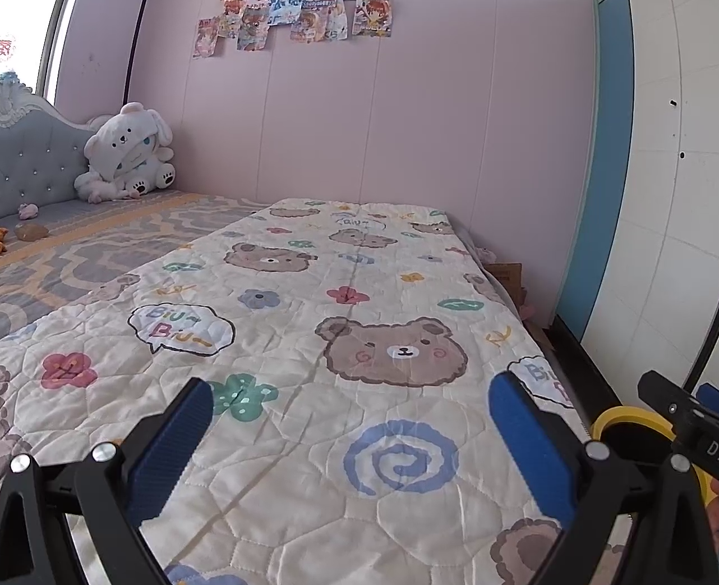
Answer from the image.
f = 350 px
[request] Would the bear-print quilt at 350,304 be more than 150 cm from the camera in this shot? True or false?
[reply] False.
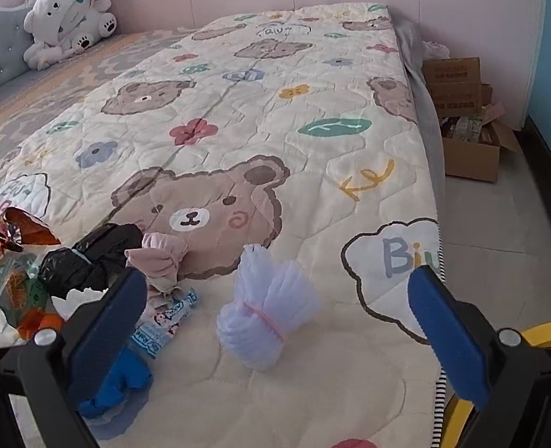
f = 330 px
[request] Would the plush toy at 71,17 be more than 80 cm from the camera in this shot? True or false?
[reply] True.
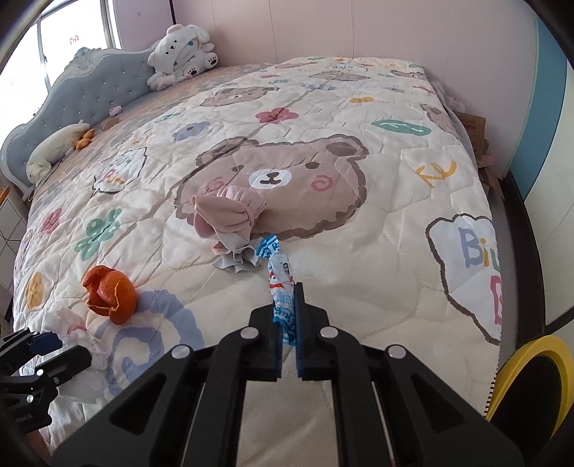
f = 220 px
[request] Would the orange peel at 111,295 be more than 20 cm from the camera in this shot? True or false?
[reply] False.
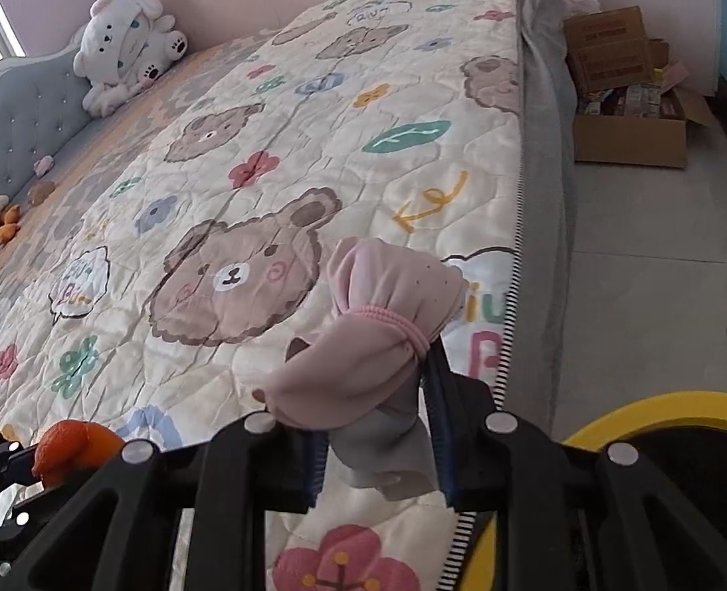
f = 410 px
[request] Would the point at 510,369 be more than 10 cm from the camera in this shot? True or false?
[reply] True.
